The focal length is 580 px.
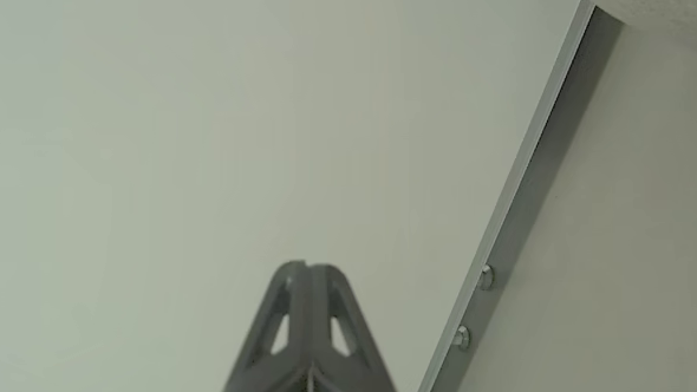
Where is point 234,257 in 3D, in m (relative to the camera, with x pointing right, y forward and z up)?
(-0.140, 0.699, -0.077)

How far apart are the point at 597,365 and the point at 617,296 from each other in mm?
81

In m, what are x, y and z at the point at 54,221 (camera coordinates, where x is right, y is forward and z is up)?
(-0.328, 0.617, -0.028)

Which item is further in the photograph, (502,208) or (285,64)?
(502,208)

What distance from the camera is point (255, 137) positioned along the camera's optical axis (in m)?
0.643

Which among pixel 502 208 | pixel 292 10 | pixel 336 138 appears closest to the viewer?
pixel 292 10

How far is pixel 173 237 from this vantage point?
66.7 centimetres

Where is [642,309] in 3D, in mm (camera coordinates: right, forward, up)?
(301, 619, -118)

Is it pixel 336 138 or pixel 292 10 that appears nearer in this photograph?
pixel 292 10

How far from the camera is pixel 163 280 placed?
0.687 m

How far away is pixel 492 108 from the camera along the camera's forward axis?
698mm

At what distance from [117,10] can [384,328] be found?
52.1 cm

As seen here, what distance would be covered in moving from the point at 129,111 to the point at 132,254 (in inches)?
6.83

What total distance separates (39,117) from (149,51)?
0.133 m

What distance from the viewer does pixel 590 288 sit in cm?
69.3

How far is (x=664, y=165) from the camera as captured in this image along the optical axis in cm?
62.7

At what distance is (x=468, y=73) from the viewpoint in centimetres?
67.2

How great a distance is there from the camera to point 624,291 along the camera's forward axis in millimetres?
647

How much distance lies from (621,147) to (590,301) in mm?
179

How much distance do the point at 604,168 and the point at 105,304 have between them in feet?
2.017

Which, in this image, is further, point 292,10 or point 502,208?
point 502,208

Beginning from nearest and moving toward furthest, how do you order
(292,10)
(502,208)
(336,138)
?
(292,10) → (336,138) → (502,208)

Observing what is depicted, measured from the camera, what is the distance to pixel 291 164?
667 millimetres
